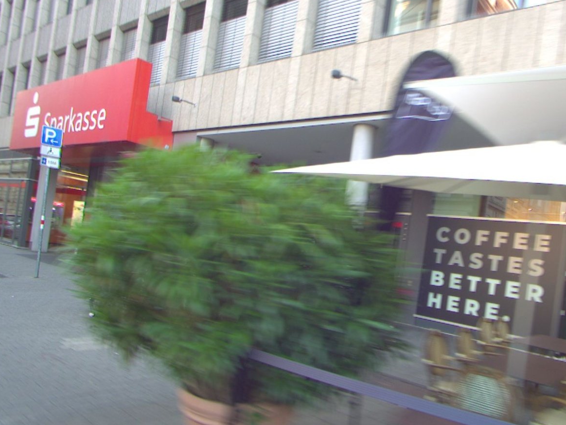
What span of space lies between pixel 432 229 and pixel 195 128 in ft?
20.8

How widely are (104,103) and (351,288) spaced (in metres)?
12.5

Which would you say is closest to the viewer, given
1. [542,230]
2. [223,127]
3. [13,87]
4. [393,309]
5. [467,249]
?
[393,309]

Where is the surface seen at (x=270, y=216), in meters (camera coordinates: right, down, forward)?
(-0.06, 0.02, 2.47)

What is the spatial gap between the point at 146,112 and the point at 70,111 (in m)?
3.53

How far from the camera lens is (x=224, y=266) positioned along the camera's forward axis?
7.60 ft

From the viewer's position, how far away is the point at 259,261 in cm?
233

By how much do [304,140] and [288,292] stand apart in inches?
350

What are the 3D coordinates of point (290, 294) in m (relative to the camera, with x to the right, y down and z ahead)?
(0.04, 0.39, 2.38)

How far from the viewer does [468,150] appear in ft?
9.35

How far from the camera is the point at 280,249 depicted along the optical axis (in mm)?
2285

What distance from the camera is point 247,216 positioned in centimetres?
237

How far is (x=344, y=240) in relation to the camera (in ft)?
8.40

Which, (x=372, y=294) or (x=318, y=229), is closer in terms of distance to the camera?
(x=318, y=229)

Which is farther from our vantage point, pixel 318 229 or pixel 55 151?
pixel 55 151

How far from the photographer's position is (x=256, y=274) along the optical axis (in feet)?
7.46

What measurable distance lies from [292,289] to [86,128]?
43.1ft

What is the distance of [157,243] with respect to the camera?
7.12 feet

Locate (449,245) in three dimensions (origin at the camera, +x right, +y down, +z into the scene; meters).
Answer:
(3.82, 0.71, 10.67)

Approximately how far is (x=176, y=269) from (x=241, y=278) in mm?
286

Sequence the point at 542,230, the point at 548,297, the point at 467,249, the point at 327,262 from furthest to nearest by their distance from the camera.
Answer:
1. the point at 467,249
2. the point at 548,297
3. the point at 542,230
4. the point at 327,262

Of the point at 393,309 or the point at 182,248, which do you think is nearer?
the point at 182,248

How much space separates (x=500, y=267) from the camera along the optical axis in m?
9.72
